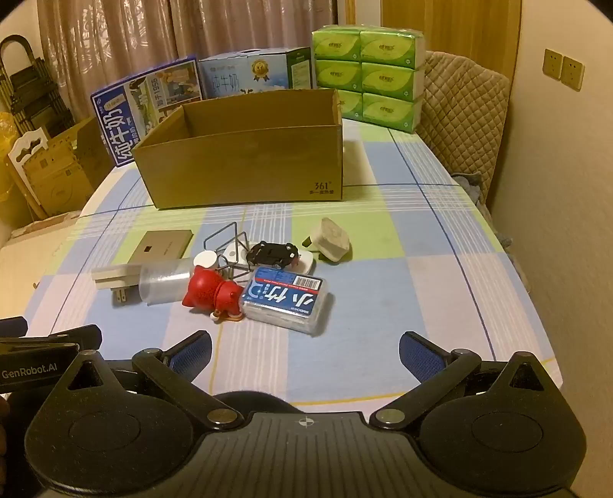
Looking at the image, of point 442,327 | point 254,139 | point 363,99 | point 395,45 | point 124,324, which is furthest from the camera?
point 363,99

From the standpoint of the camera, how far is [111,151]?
57.7cm

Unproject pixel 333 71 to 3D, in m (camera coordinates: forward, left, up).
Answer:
(0.593, -0.067, 0.484)

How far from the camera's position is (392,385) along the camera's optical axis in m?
0.247

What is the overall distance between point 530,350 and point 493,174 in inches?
37.13

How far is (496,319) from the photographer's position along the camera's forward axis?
278mm

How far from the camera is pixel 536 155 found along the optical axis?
2.116ft

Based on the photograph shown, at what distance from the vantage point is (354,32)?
1.598ft

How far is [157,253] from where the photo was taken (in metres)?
0.379

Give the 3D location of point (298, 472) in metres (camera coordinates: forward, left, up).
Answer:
(0.041, 0.001, -0.037)

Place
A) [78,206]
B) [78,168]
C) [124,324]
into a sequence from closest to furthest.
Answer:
[124,324], [78,168], [78,206]

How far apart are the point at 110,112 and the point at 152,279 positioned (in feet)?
1.705

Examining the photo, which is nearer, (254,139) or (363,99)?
(254,139)

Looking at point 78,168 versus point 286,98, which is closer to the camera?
point 286,98

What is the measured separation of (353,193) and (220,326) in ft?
0.978

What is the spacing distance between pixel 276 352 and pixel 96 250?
1.267ft

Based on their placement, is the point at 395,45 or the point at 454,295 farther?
the point at 395,45

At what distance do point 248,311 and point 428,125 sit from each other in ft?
2.563

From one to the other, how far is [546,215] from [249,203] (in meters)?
0.867

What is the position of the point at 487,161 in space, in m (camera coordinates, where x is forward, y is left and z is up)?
(0.800, -0.623, 0.359)

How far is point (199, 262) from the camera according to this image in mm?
329

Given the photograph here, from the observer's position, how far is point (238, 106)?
514 millimetres

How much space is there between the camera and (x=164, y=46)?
1120mm
